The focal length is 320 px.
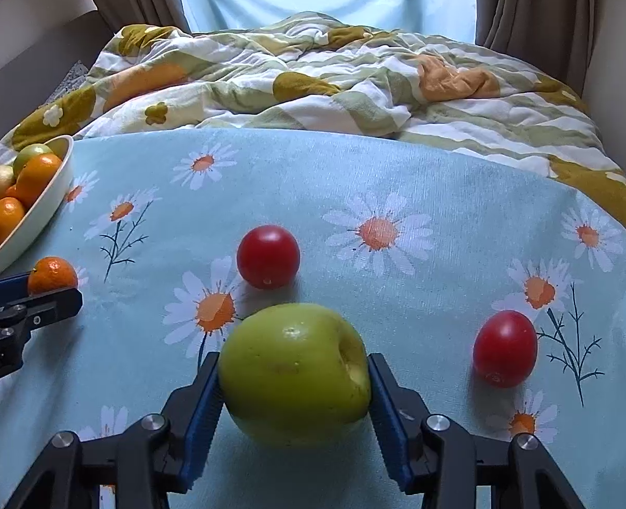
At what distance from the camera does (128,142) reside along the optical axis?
0.938 ft

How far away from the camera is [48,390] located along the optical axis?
135mm

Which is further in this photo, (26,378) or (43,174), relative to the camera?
(43,174)

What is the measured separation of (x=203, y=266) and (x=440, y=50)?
96.1 cm

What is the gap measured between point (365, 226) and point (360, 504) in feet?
0.462

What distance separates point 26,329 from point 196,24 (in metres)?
1.674

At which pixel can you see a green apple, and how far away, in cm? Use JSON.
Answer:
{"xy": [295, 378], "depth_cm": 8.4}

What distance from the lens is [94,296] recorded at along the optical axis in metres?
0.173

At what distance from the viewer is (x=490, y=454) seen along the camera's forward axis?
0.206 ft

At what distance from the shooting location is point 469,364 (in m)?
0.127

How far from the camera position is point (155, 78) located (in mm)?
724

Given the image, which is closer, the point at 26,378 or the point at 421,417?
the point at 421,417

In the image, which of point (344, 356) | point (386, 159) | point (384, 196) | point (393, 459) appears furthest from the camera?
point (386, 159)

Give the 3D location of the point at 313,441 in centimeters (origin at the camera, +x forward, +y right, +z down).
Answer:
(8.6, 0.1, 5.7)

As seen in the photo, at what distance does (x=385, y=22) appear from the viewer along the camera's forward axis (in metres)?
1.058

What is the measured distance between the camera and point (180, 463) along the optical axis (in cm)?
6.0

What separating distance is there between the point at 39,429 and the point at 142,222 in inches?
6.45

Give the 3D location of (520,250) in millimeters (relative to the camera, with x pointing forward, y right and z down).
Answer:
(158, 121, -5)
